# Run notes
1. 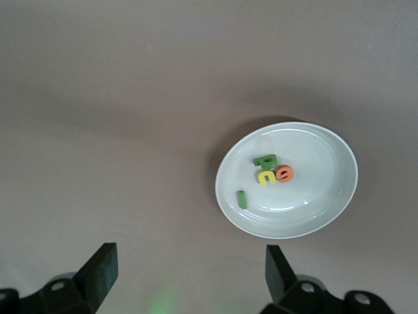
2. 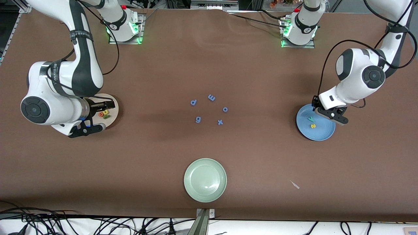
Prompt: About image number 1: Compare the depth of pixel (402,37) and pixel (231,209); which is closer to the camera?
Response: Pixel (402,37)

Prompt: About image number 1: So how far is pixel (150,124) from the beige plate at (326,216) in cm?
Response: 29.7 centimetres

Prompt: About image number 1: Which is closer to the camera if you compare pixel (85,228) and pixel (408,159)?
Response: Pixel (408,159)

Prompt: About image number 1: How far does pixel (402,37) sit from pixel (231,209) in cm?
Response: 30.6 centimetres

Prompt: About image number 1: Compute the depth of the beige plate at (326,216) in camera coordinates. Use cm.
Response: 38.6 centimetres

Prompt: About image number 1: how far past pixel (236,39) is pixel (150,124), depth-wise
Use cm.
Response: 5.5 centimetres

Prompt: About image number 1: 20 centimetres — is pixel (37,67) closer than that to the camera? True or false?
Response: False

